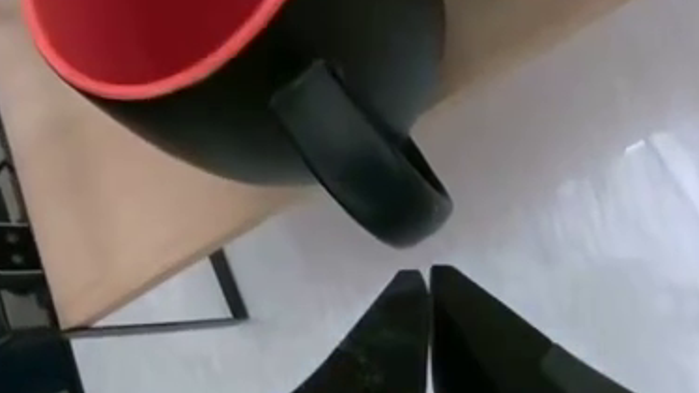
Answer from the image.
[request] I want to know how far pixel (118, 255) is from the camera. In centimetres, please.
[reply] 26.5 centimetres
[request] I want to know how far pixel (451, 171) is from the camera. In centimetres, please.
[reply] 35.9 centimetres
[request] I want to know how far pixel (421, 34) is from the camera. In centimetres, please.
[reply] 16.4 centimetres
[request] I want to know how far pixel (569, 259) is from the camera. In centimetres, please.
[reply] 32.6 centimetres
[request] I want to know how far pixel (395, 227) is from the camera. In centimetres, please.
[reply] 12.9 centimetres
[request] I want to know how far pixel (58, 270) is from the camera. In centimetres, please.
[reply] 27.8 centimetres
